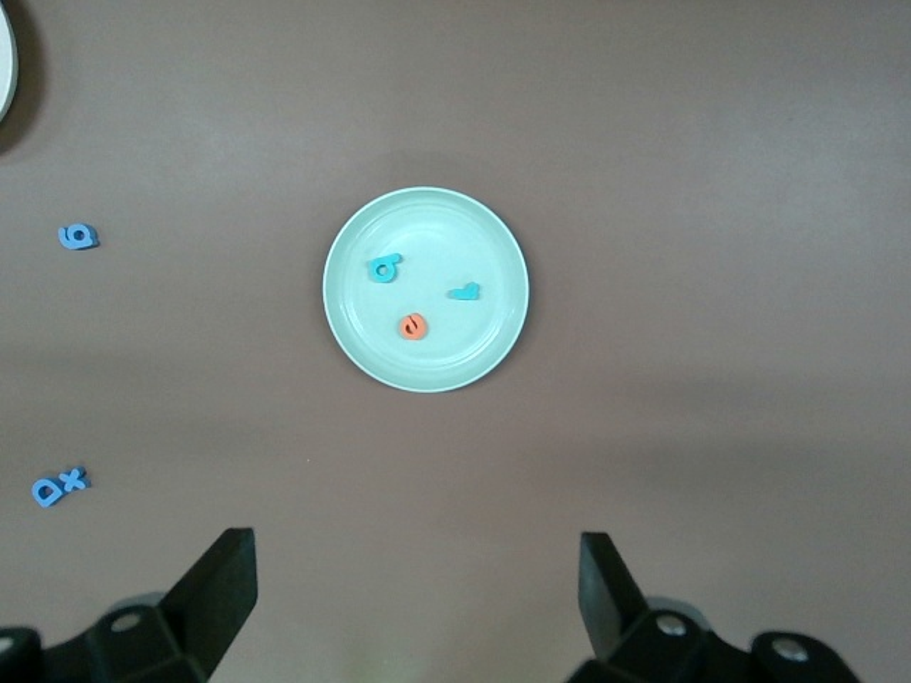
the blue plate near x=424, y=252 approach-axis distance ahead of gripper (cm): 39.6
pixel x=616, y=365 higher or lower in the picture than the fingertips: higher
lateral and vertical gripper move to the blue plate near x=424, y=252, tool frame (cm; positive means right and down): [-1.9, -10.5]
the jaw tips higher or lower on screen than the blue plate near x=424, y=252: lower
